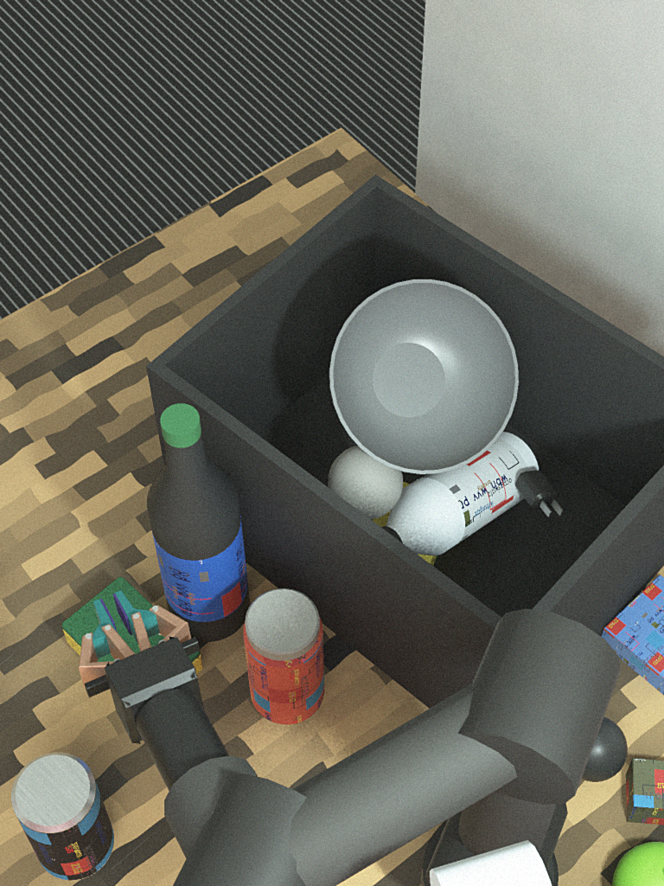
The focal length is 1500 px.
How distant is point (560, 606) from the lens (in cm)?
116.3

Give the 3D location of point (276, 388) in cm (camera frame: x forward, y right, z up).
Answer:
(147.2, -5.5, 5.3)

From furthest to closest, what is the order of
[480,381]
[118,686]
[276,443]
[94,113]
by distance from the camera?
[94,113]
[276,443]
[480,381]
[118,686]

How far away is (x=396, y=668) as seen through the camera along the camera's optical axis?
1.329 m

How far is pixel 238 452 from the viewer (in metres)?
1.260

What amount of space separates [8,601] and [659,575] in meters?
0.605

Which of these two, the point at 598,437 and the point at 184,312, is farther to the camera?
the point at 184,312

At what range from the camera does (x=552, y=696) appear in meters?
0.912

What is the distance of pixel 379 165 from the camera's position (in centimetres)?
171.4

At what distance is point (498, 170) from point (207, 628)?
28.28 inches

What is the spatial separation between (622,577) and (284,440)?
381mm

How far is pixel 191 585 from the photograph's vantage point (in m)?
1.287

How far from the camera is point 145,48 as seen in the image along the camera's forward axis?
2.798 metres

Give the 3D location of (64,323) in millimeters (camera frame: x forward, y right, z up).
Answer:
(1587, -284, 127)

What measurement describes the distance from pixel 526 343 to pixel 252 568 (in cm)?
33.4

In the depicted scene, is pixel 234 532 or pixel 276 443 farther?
pixel 276 443

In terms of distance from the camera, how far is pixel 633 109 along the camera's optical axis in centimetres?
151.2
